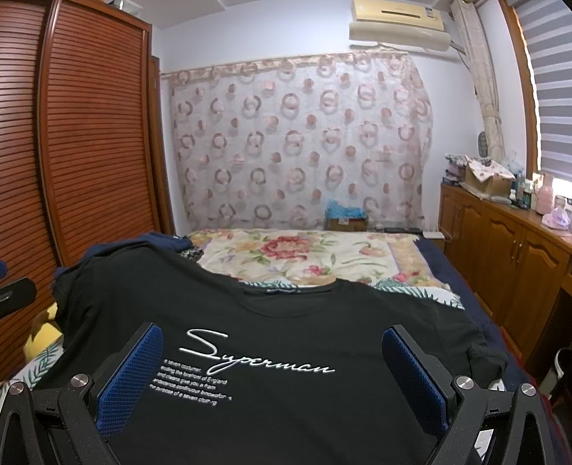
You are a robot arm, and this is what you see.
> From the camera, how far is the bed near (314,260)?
Roughly 121.7 centimetres.
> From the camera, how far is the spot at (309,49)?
Roughly 180.4 centimetres.
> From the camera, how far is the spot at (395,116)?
Roughly 186.9 centimetres.
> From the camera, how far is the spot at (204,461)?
Roughly 16.1 centimetres.
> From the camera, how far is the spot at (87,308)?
Roughly 28.7 centimetres.
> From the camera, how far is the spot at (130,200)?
Roughly 115.3 centimetres.
